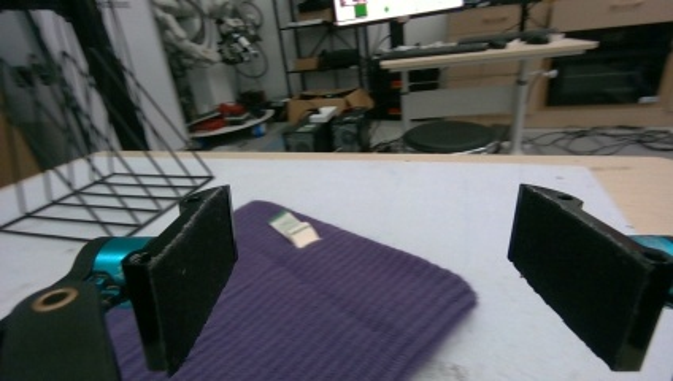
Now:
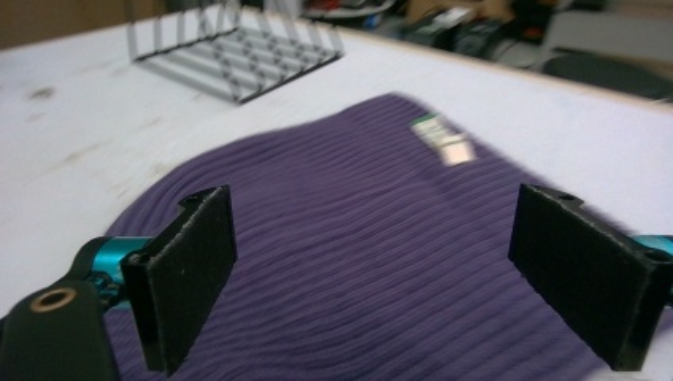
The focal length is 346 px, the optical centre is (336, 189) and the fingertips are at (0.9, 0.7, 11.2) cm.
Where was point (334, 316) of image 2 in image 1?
out of view
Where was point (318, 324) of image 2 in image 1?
out of view
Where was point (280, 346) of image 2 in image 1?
out of view
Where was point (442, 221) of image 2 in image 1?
[295, 296]
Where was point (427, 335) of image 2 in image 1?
out of view
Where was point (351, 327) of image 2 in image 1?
out of view
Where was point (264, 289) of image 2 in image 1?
out of view
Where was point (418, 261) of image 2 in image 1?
[277, 336]
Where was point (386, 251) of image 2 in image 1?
[250, 337]
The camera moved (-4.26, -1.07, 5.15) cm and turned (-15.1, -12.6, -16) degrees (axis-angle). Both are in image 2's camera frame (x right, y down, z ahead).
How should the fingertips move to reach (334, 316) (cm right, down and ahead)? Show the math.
In image 1: out of view, so can't triangulate
Estimated depth ≈ 14.7 cm
Right of the camera = (x − centre x) × depth / focal length = (334 − 336) × 14.7 / 346 = -0.1 cm
Down from the camera = (y − centre y) × depth / focal length = (316 − 189) × 14.7 / 346 = 5.4 cm
Offset = (right, down, depth) − fingertips = (-0.1, 5.4, 14.7) − (0.9, 0.7, 11.2) = (-1.0, 4.7, 3.5) cm
Between the fingers? no
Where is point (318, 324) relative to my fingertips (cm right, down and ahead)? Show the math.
In image 1: out of view, so can't triangulate
Estimated depth ≈ 14.5 cm
Right of the camera = (x − centre x) × depth / focal length = (318 − 336) × 14.5 / 346 = -0.8 cm
Down from the camera = (y − centre y) × depth / focal length = (324 − 189) × 14.5 / 346 = 5.7 cm
Offset = (right, down, depth) − fingertips = (-0.8, 5.7, 14.5) − (0.9, 0.7, 11.2) = (-1.7, 5.0, 3.3) cm
Between the fingers? no
